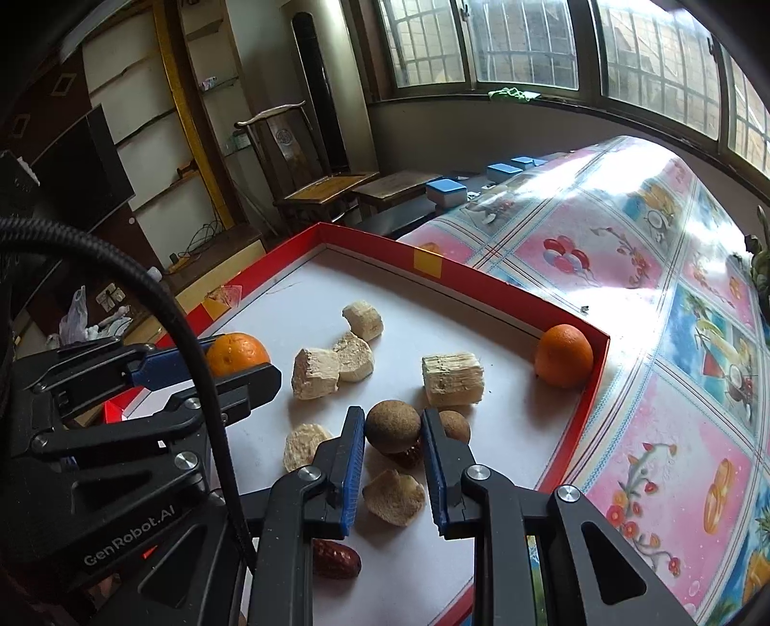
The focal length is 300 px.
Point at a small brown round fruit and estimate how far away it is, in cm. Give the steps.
Position in the image: (391, 429)
Edges: (392, 400), (392, 453)
Apparent size = 453 - 400 = 53 px
Real size: about 2.1 cm
Distance = focal length * real size / apparent size = 300 * 2.1 / 53 = 11.9 cm
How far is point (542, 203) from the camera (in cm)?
24.2
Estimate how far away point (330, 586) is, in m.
0.101
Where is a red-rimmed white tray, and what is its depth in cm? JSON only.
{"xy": [434, 303], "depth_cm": 20.9}
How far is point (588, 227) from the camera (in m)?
0.223
